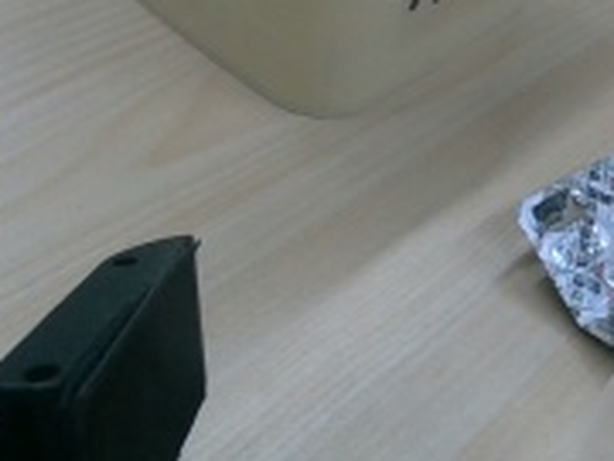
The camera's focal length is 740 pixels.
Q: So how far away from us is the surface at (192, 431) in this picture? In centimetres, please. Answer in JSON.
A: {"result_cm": 19.1}
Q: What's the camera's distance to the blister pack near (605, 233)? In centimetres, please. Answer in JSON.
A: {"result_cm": 22.2}
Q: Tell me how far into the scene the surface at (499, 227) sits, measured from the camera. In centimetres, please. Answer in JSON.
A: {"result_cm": 24.0}
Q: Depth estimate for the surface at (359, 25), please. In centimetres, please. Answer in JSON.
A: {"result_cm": 23.6}
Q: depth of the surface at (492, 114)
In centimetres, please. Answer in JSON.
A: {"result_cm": 27.5}
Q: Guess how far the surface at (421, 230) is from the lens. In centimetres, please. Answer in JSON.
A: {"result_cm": 23.7}
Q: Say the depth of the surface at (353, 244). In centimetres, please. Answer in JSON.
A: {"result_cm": 23.2}
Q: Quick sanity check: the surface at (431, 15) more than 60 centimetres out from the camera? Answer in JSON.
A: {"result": false}
